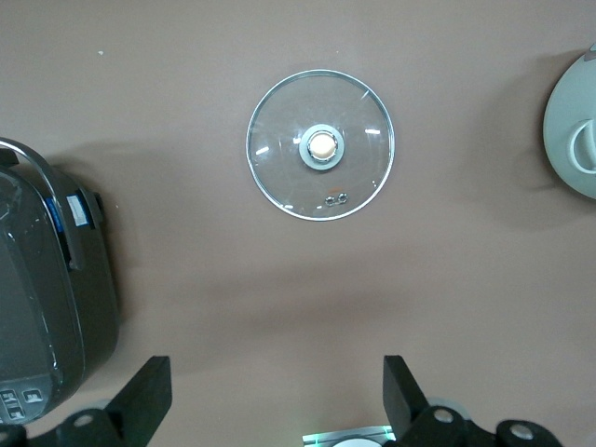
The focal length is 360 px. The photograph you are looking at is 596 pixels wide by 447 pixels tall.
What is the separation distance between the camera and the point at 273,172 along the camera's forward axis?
0.595 metres

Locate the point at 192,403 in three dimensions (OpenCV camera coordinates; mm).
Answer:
(-199, 322, 655)

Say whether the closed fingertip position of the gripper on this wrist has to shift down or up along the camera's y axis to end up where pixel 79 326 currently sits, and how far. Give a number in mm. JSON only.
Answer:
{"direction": "down", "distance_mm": 69}

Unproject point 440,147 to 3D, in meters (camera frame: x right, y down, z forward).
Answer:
(0.227, -0.131, 0.588)

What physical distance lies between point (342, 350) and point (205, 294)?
0.260m

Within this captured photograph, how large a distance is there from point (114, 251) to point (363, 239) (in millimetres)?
426

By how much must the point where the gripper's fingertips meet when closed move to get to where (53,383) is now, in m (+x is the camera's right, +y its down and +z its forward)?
(-0.303, 0.135, 0.289)

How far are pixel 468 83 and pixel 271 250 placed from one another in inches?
16.53

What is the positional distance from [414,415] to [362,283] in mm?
515

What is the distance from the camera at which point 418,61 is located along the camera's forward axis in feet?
1.867

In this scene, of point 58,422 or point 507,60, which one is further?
point 58,422

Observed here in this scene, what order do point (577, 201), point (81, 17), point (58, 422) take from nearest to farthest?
point (81, 17) → point (577, 201) → point (58, 422)

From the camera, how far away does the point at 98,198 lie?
593 millimetres

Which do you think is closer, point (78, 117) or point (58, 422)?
point (78, 117)

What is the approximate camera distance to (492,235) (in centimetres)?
60.8

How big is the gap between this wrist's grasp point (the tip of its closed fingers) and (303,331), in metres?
0.485

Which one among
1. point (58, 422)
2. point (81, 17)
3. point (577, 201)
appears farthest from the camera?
point (58, 422)

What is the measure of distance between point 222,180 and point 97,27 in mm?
305

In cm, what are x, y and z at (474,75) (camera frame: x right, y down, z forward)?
(27.7, -24.2, 57.1)

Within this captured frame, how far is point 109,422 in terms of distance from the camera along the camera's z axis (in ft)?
0.340

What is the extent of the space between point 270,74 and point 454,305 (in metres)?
0.498

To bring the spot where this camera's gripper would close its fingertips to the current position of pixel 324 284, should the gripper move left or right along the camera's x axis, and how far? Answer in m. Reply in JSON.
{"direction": "right", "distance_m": 0.051}

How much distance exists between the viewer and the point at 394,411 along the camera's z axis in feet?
0.441

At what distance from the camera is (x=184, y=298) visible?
0.626 m

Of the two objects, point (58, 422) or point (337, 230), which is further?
point (58, 422)

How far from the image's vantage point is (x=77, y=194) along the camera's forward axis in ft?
1.726

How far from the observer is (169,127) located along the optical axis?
58.4 centimetres
